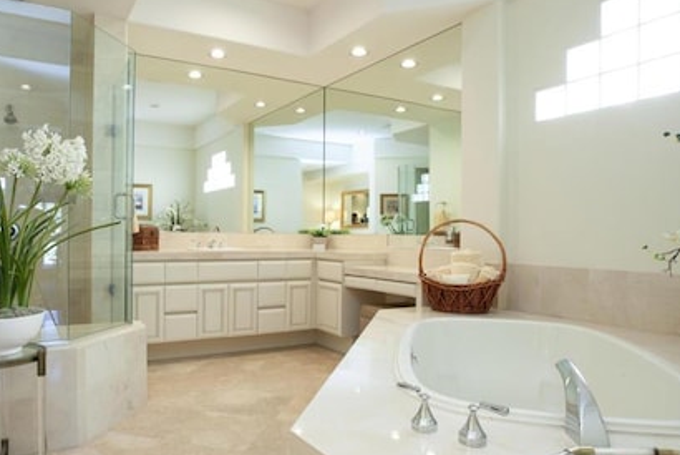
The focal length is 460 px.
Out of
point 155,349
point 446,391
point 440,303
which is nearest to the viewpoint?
point 446,391

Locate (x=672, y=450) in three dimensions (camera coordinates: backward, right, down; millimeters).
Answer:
(-865, 559, 383)

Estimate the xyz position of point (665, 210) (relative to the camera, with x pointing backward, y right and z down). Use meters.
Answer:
(-2.22, 1.39, -0.07)

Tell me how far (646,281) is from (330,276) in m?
1.96

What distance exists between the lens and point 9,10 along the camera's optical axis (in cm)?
243

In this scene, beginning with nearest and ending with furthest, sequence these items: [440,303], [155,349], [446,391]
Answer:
[446,391] < [440,303] < [155,349]

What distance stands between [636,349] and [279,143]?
3.24 m

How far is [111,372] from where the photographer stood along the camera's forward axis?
6.94ft

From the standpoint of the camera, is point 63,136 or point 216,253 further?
point 216,253

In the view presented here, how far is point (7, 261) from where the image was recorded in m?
1.59

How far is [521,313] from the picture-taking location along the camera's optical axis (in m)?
2.68

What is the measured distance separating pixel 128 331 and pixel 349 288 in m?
1.65

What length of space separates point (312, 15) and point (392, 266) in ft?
6.53

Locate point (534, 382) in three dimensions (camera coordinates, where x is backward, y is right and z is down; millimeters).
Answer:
(-2087, 813, 665)

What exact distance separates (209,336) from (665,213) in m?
2.72

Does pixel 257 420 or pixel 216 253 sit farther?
pixel 216 253

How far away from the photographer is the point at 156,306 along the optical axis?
305cm

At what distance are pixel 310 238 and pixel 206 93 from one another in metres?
1.60

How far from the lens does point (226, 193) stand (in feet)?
13.2

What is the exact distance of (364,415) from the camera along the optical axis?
1114mm

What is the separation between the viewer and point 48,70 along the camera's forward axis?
104 inches

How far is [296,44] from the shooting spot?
3.47m

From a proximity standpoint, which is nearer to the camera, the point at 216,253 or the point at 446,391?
the point at 446,391
